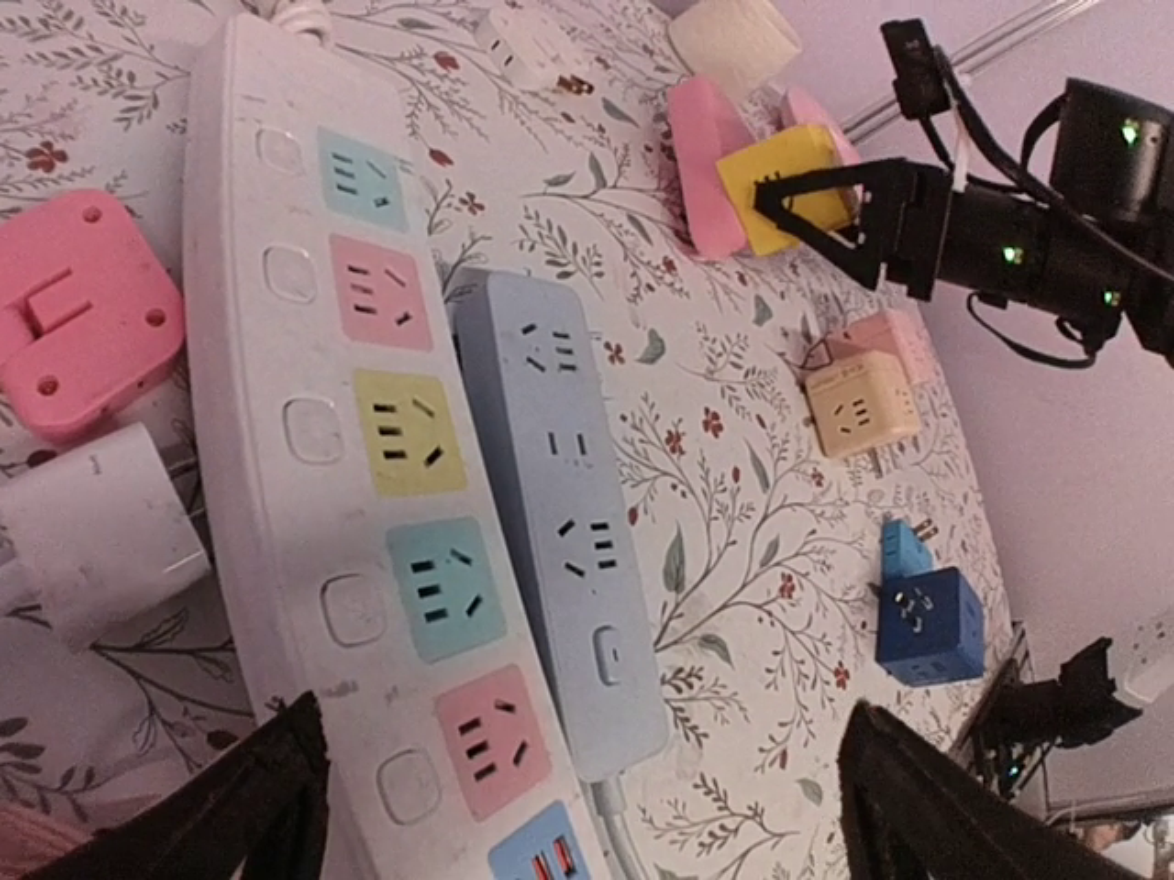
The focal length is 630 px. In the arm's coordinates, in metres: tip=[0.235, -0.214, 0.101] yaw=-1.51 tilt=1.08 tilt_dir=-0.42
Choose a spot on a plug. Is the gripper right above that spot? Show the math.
Plug: pixel (99, 532)
Going straight down, the gripper lands at: (429, 732)
Offset right in the image ≈ -0.080 m
Offset up in the image ≈ 0.033 m
Image right, in the arm's axes = (cos(yaw), sin(yaw)) = (cos(-1.51), sin(-1.51)) = (0.061, -0.998)
Image up, in the arm's axes = (-sin(yaw), cos(yaw)) = (0.998, 0.061)
Move = offset right × image right + offset up × image up = -0.080 × (0.061, -0.998) + 0.033 × (0.998, 0.061) = (0.028, 0.082) m
Target = tip + move = (0.235, -0.214) + (0.028, 0.082) = (0.263, -0.132) m
Length of the move = √(0.028² + 0.082²) = 0.087 m
Lined up (within 0.02 m)? 0.087 ≥ 0.02, so no
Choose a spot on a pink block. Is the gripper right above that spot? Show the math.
Pink block: pixel (707, 127)
Going straight down, the gripper lands at: (429, 732)
Offset right in the image ≈ 0.136 m
Offset up in the image ≈ 0.319 m
Image right, in the arm's axes = (cos(yaw), sin(yaw)) = (cos(-1.51), sin(-1.51)) = (0.061, -0.998)
Image up, in the arm's axes = (-sin(yaw), cos(yaw)) = (0.998, 0.061)
Move = offset right × image right + offset up × image up = 0.136 × (0.061, -0.998) + 0.319 × (0.998, 0.061) = (0.327, -0.116) m
Target = tip + move = (0.235, -0.214) + (0.327, -0.116) = (0.562, -0.330) m
Length of the move = √(0.327² + (-0.116)²) = 0.347 m
Lined up (within 0.02 m)? 0.347 ≥ 0.02, so no
